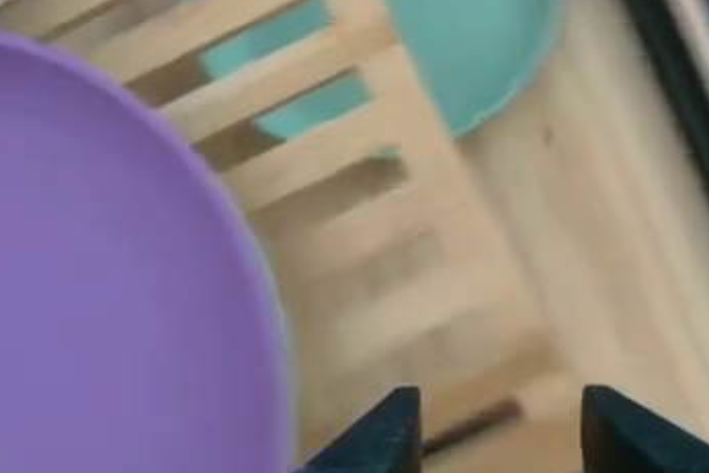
Am I, at my fingertips, closer than 10 cm to the purple plate at pixel (x=21, y=275)?
no
